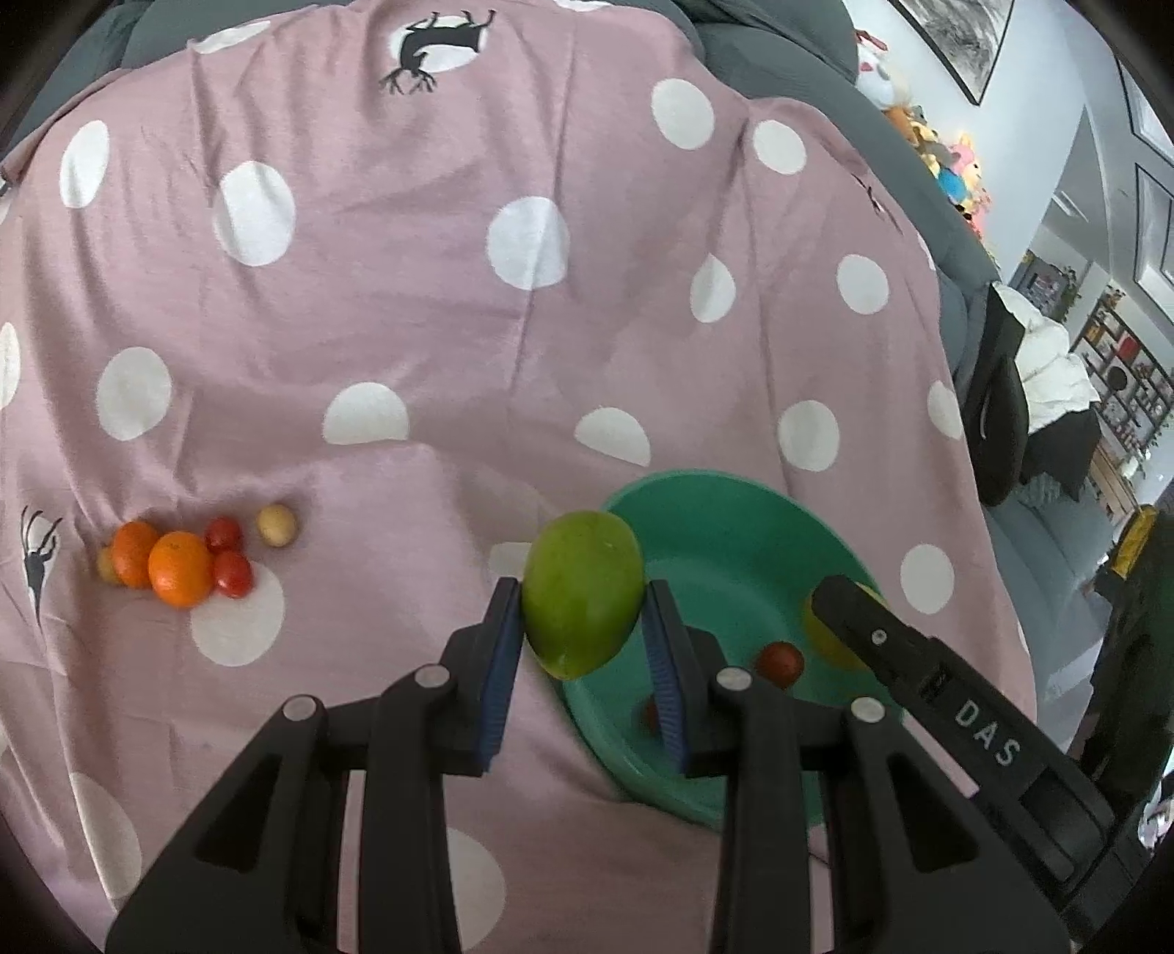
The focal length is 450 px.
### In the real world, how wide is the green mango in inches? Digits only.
1.2

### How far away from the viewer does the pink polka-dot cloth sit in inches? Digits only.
11.3

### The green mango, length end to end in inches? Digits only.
1.7

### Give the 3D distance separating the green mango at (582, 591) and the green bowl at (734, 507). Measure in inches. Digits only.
7.9

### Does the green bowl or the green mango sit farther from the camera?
green bowl

